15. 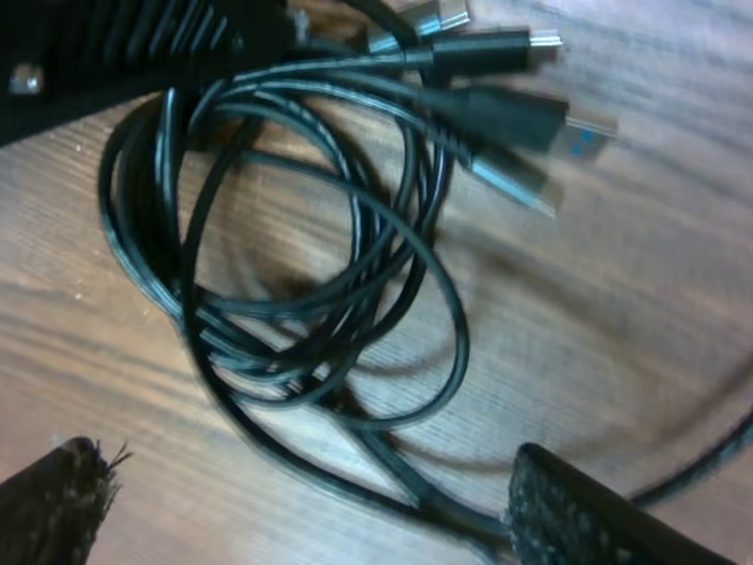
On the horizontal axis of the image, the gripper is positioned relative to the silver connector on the left.
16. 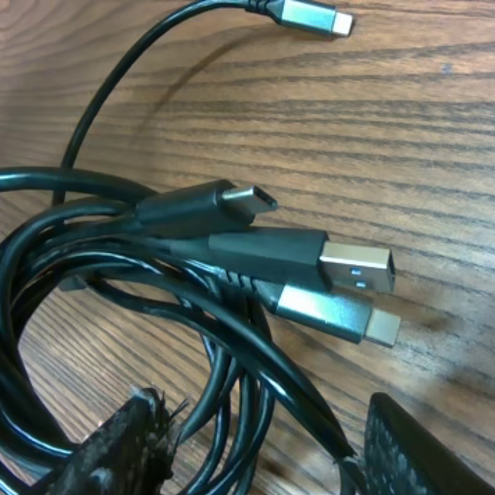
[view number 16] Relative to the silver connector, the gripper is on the left.
